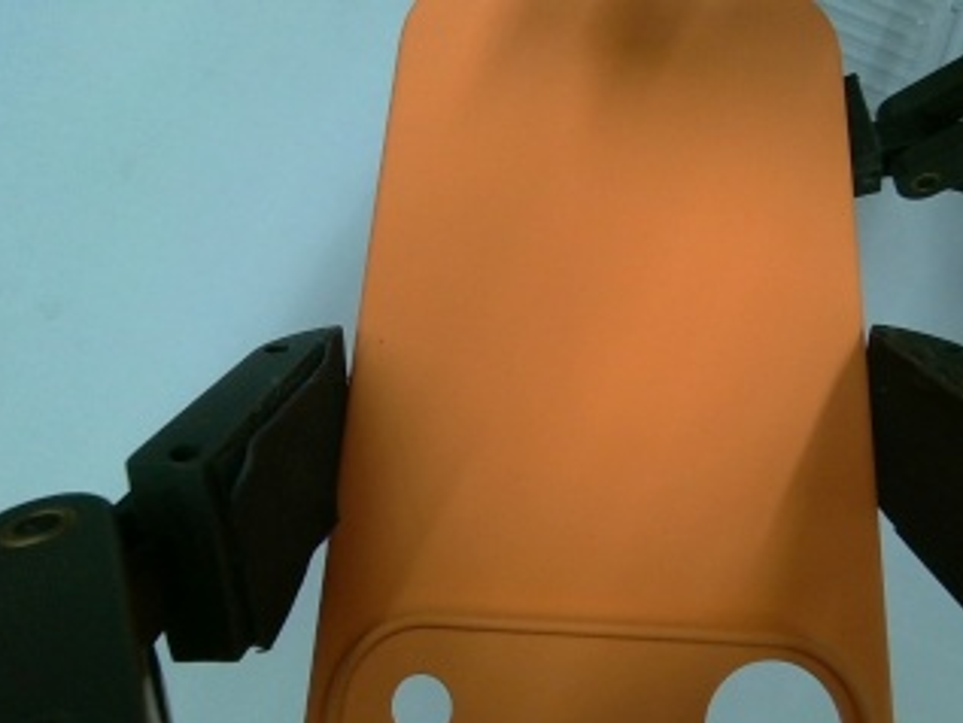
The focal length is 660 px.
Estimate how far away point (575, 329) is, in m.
0.090
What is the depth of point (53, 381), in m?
0.215
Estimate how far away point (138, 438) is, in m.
0.211
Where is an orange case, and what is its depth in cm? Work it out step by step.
Pixel: (603, 542)
Opposite edges: (356, 364), (864, 364)
Span in pixels = 864 - 356 = 508 px
Actual span ≈ 6.9 cm
Depth = focal length · actual span / span in pixels = 660 · 6.9 / 508 = 9.0 cm
